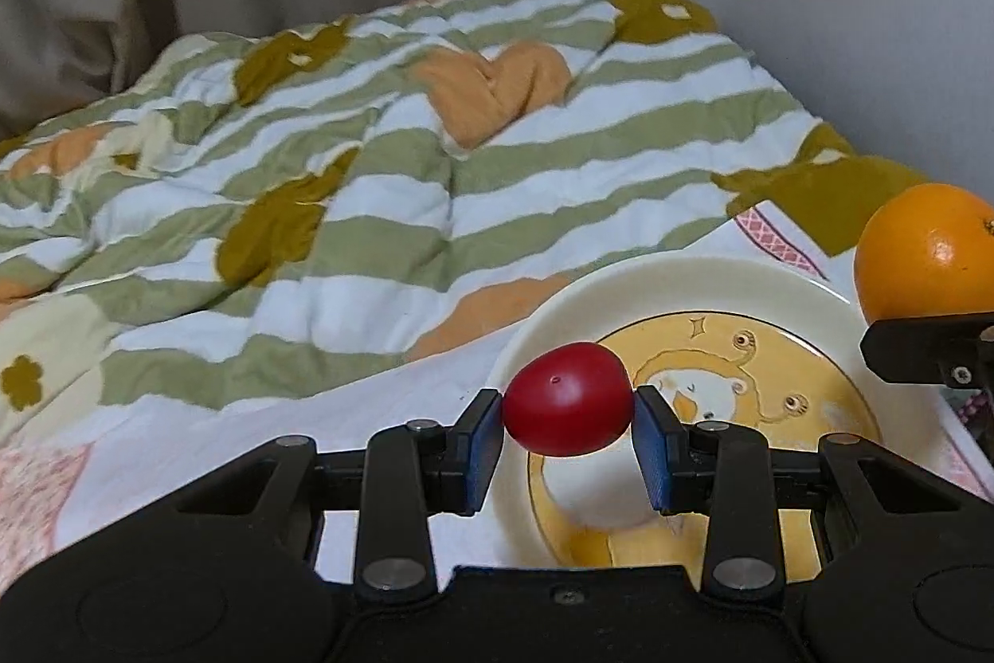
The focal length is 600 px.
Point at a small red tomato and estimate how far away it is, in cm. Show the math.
Pixel: (567, 404)
Endpoints: (547, 352), (587, 453)
Size in the image = sqrt((587 - 547)^2 + (453 - 352)^2) = 109 px
Actual size: about 2.7 cm
Distance from the camera = focal length * actual size / size in the image = 600 * 2.7 / 109 = 14.9 cm
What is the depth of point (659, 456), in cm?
11.5
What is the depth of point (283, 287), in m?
0.521
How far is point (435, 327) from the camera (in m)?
0.530
